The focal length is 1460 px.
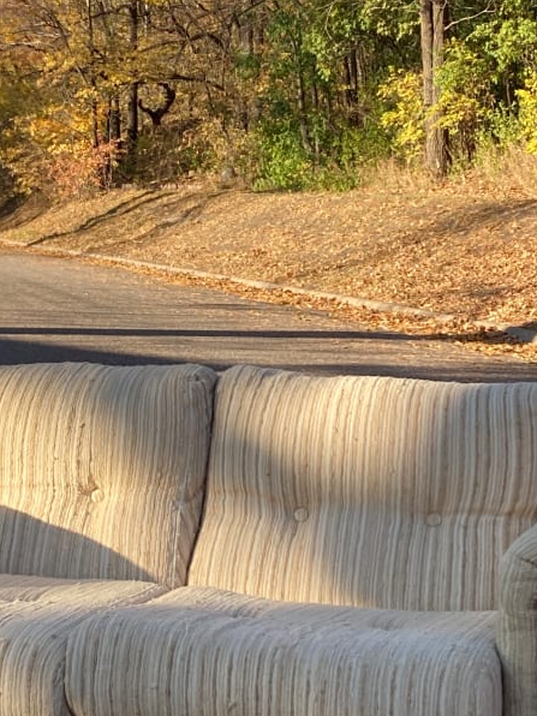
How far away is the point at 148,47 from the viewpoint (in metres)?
34.8

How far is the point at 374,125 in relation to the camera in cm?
2913

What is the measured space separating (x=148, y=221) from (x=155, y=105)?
670 centimetres

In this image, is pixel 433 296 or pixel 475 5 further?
pixel 475 5

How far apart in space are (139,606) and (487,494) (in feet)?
3.30

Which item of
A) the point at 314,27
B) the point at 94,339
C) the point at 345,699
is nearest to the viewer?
the point at 345,699

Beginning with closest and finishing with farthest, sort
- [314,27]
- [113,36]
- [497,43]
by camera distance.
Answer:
[497,43] → [314,27] → [113,36]

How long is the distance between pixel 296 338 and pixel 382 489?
1129 cm

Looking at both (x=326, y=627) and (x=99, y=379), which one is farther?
(x=99, y=379)

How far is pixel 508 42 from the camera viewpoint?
24.3 meters

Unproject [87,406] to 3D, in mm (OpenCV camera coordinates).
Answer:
(-545, 146, 4380)

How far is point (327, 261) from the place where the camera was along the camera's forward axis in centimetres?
2263

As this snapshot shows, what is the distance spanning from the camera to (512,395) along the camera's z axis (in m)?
4.03

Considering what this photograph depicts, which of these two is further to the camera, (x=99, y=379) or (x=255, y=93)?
(x=255, y=93)

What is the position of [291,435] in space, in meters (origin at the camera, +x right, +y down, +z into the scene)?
(0.06, 0.22, 4.19)

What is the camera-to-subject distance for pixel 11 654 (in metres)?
3.32

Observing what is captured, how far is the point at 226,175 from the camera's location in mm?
33289

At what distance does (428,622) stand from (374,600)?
366mm

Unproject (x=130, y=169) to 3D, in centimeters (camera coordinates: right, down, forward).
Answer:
(-364, -496, 3826)

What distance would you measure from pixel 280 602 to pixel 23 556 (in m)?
0.87

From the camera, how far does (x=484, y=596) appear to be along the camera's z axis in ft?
12.9

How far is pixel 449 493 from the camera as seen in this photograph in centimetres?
404

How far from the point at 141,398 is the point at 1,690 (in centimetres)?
124
